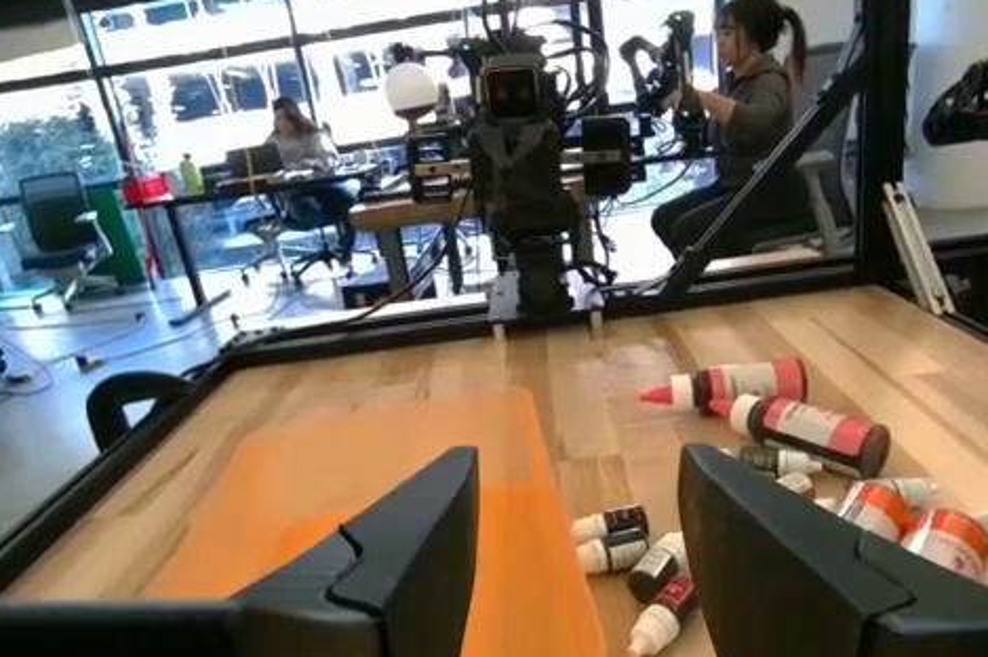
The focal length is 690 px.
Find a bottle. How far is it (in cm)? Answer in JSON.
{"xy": [784, 424], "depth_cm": 43.3}
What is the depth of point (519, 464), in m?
0.457
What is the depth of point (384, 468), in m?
0.457
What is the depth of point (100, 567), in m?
0.437
